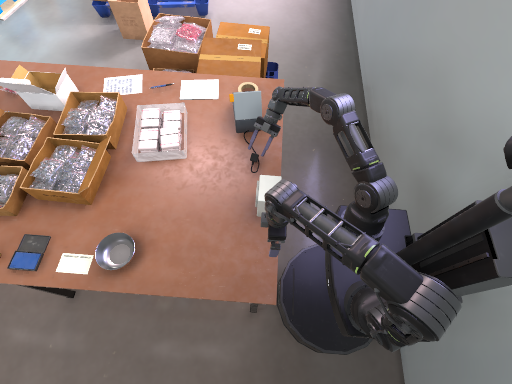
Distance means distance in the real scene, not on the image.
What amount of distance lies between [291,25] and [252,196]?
2.590 meters

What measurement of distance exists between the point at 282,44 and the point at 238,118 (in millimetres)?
2001

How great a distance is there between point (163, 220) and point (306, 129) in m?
1.604

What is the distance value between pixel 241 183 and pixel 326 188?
3.431ft

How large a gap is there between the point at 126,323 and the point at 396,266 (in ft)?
5.678

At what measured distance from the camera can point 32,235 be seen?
119.6 centimetres

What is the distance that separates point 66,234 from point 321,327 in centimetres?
129.6

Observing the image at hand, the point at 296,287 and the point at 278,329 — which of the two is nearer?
the point at 296,287

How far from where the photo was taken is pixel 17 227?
3.984 feet

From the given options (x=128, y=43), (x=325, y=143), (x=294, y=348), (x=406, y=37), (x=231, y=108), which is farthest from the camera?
(x=128, y=43)

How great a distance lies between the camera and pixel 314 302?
5.163ft

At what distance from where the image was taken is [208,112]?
5.022 ft

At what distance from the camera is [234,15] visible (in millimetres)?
3167

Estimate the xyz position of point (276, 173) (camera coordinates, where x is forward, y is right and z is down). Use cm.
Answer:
(136.5, 9.7, -8.8)

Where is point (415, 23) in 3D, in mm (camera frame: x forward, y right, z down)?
(1802, 999, -1055)

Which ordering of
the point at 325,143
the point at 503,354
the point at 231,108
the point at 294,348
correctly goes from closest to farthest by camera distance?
the point at 503,354, the point at 231,108, the point at 294,348, the point at 325,143

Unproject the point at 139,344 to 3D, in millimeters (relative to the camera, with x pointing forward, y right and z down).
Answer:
(1682, -681, 891)

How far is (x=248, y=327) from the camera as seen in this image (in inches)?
68.36

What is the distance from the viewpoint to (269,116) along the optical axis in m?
1.249

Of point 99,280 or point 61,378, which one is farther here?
point 61,378

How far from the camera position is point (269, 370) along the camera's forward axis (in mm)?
1637

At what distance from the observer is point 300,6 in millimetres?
3272

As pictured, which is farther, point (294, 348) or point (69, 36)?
point (69, 36)
